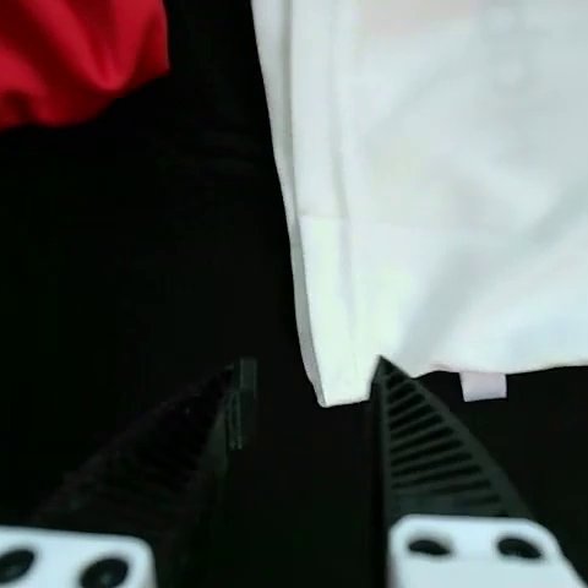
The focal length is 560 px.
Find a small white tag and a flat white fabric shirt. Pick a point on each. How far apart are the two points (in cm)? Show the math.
Small white tag: pixel (484, 387), depth ~ 19.4 cm
Flat white fabric shirt: pixel (496, 184), depth ~ 18.9 cm
Difference across the image ~ 7.0 cm
Depth difference = 19.4 - 18.9 = 0.5 cm
Distance = sqrt(difference across the image**2 + depth difference**2) = sqrt(7.0**2 + 0.5**2) = 7.0 cm
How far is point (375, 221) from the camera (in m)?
0.192
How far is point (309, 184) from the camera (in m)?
0.186
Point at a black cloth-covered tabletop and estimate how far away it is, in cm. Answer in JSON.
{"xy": [105, 271], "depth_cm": 19.1}
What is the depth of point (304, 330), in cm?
19.1
